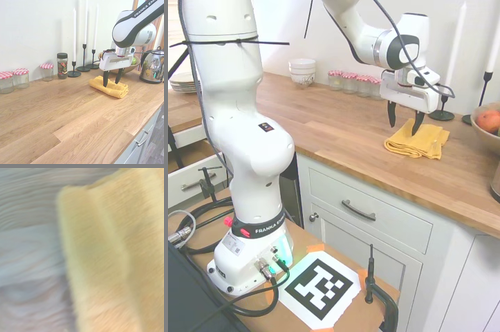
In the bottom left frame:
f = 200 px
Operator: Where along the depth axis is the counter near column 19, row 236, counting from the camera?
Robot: The depth is 21.5 centimetres.
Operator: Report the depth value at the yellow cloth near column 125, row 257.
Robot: The yellow cloth near column 125, row 257 sits about 19.9 centimetres away.
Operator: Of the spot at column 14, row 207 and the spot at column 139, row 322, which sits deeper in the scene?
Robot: Looks like the spot at column 14, row 207.
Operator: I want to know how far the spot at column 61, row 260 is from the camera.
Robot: Its depth is about 20.8 centimetres.
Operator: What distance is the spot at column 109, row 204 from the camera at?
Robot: 20.9 centimetres.
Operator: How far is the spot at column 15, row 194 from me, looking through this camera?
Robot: The depth is 22.2 centimetres.
